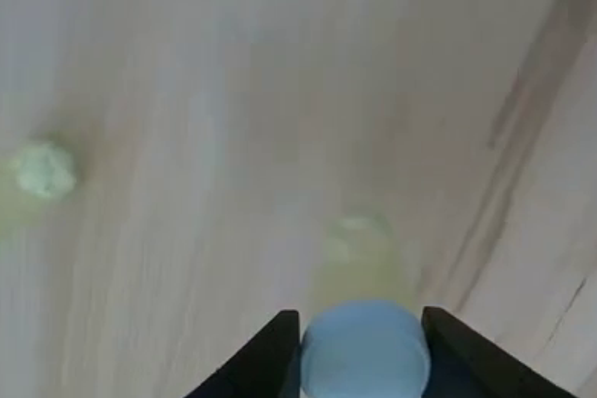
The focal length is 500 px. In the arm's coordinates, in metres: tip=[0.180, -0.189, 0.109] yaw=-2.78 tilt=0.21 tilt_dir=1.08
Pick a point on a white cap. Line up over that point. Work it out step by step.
White cap: at (366, 358)
Where the gripper would land: (350, 332)
Gap right in the picture ≈ 0.004 m
Gap up in the picture ≈ 0.007 m (as if seen from straight overhead; perspective puts the point's pixel below the landing spot)
Picture right, in the arm's axes = (cos(yaw), sin(yaw)) = (cos(-2.78), sin(-2.78)) = (-0.935, -0.354)
Picture up, in the arm's axes = (-sin(yaw), cos(yaw)) = (0.354, -0.935)
Move = gap right × picture right + gap up × picture up = 0.004 × (-0.935, -0.354) + 0.007 × (0.354, -0.935) = (-0.001, -0.008) m
New position = tip + move = (0.180, -0.189) + (-0.001, -0.008) = (0.179, -0.197) m
Distance to move = √((-0.001)² + (-0.008)²) = 0.008 m
Lined up to begin with (within 0.02 m)? 0.008 < 0.02, so yes
